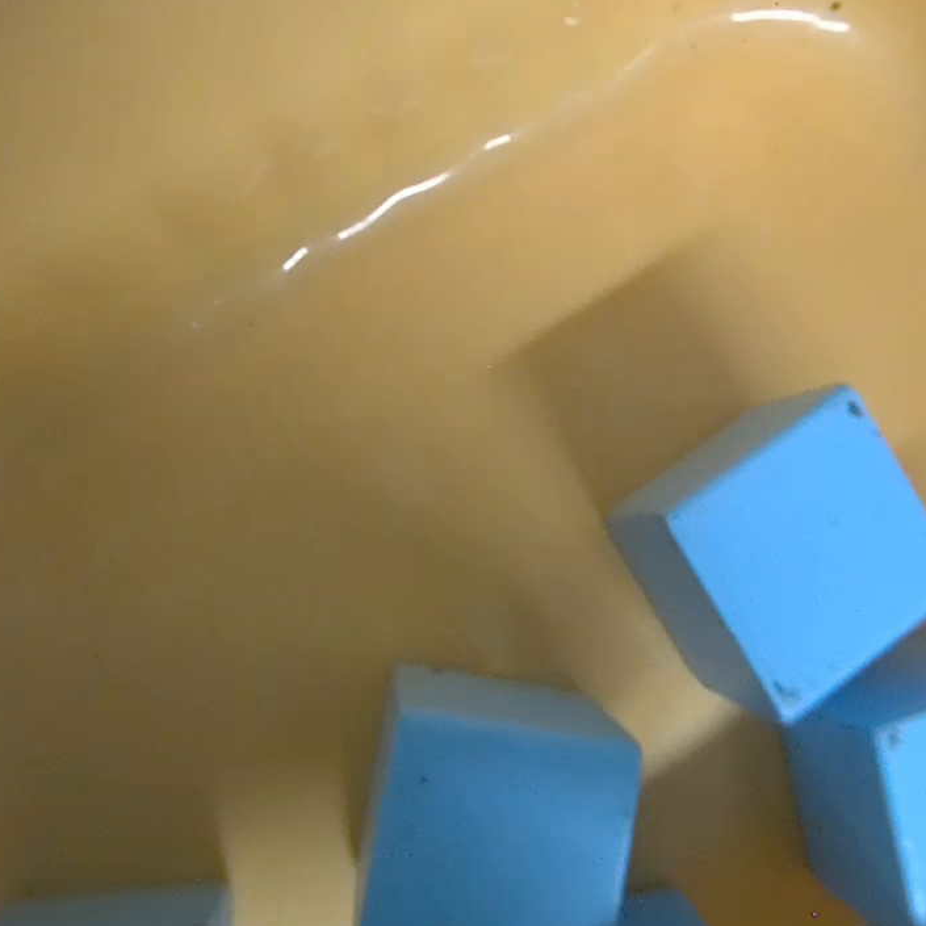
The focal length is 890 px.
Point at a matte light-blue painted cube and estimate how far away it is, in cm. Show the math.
Pixel: (502, 812)
Edge pixels: (367, 820), (626, 861)
Apparent size = sqrt((626 - 367)**2 + (861 - 820)**2) = 262 px
True size ~ 3.2 cm
Distance from the camera = focal length * true size / apparent size = 890 * 3.2 / 262 = 10.9 cm
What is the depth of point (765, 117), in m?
0.145
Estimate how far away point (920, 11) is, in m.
0.144
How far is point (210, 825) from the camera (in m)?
0.127
